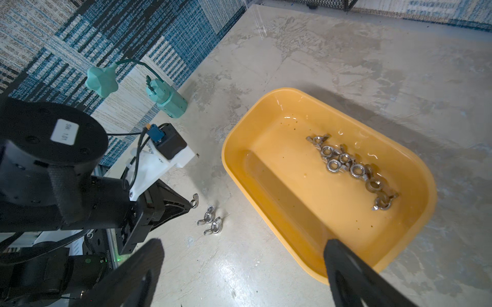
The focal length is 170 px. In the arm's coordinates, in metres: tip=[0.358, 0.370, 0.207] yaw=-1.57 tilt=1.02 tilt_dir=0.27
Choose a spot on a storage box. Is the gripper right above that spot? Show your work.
Storage box: pixel (229, 164)
Where the gripper would land: (287, 252)
Offset right in the image ~ -0.085 m
Offset up in the image ~ 0.120 m
Image right, in the arm's axes = (cos(yaw), sin(yaw)) = (cos(-1.57), sin(-1.57)) = (0.001, -1.000)
Image up, in the arm's axes = (-sin(yaw), cos(yaw)) = (1.000, 0.001)
Move = offset right * image right + offset up * image up = -0.085 * (0.001, -1.000) + 0.120 * (1.000, 0.001) = (0.120, 0.085) m
Target = tip + move = (0.358, 0.370) + (0.120, 0.085) = (0.478, 0.455) m
Length of the move = sqrt(0.120**2 + 0.085**2) = 0.147 m
Lined up (within 0.02 m)? 0.147 >= 0.02, so no
